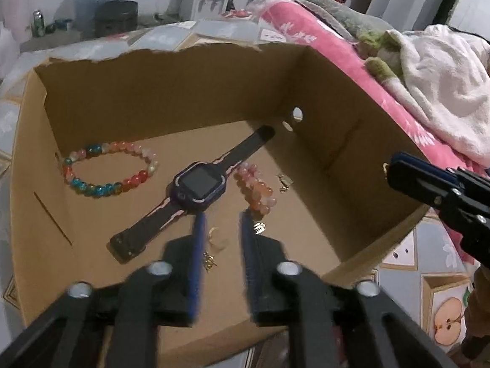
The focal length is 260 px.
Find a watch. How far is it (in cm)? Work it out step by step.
Position in the image: (198, 185)
Edge pixels: (179, 172), (207, 207)
Span in the image = √((207 − 179)² + (207 − 172)²) = 45 px
True span ≈ 4.2 cm
Depth = focal length × true span ÷ span in the image = 260 × 4.2 ÷ 45 = 24.3 cm
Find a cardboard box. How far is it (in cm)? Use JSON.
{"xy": [189, 104], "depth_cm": 27.1}
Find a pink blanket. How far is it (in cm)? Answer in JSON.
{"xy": [285, 15], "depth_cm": 60.6}
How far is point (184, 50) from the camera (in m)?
0.22
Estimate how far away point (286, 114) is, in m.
0.35
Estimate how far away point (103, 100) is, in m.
0.22
